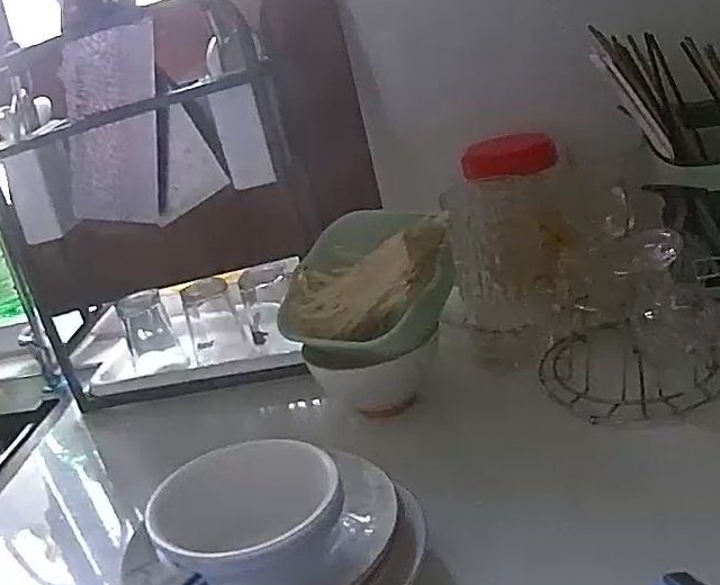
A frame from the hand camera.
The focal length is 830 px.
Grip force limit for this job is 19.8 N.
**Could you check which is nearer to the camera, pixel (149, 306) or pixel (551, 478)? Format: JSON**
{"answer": "pixel (551, 478)"}

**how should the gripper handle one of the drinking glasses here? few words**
Gently, low force, keep upright

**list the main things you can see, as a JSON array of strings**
["white bowl", "stacked plates", "green basket", "clear jar with red lid", "drinking glasses", "white tray", "dish rack", "round wire rack", "white counter"]

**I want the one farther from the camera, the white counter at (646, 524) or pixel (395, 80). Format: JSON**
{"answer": "pixel (395, 80)"}

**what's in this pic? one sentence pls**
A kitchen counter with a bowl on stacked plates in front, and a green basket, a red-lidded jar, glasses and a dish rack behind.

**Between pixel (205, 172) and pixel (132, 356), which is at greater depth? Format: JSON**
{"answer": "pixel (132, 356)"}

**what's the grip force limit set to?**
19.8 N

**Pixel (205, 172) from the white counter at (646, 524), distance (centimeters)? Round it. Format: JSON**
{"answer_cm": 49}

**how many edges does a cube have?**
A cube has 12 edges.

